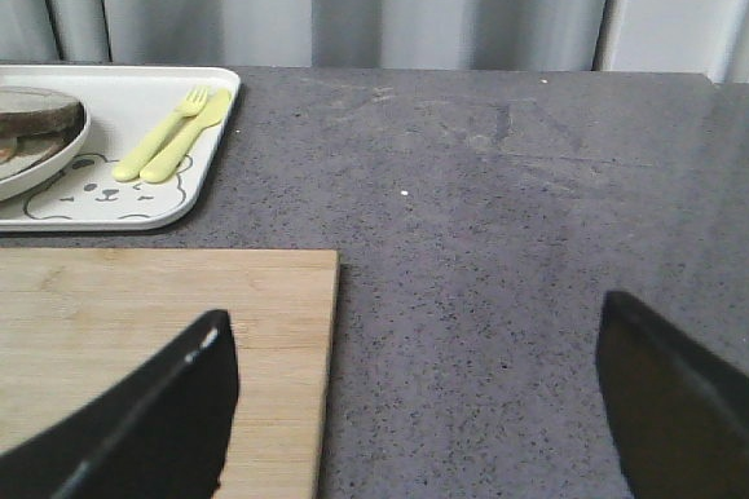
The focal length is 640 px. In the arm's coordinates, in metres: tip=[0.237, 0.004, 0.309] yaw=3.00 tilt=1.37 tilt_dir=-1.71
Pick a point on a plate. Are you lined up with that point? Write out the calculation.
Plate: pixel (18, 182)
Going straight down, the gripper lands: below the picture
Error right in the picture ≈ -0.285 m
Error up in the picture ≈ 0.303 m
Picture right, in the arm's axes = (cos(yaw), sin(yaw)) = (cos(3.00), sin(3.00)) = (-0.990, 0.141)
Picture up, in the arm's axes = (-sin(yaw), cos(yaw)) = (-0.141, -0.990)
Move = error right × picture right + error up × picture up = -0.285 × (-0.990, 0.141) + 0.303 × (-0.141, -0.990) = (0.239, -0.340) m
Goal = tip + move = (0.237, 0.004) + (0.239, -0.340) = (0.476, -0.336) m
Length of the move = √(0.239² + (-0.340)²) = 0.416 m
Lined up (within 0.02 m)? 0.416 ≥ 0.02, so no
